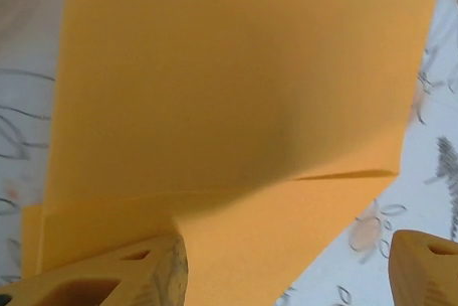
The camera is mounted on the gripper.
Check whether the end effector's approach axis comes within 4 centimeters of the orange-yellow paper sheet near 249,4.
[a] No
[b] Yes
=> a
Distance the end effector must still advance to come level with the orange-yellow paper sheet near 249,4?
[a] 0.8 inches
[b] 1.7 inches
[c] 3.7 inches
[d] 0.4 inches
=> a
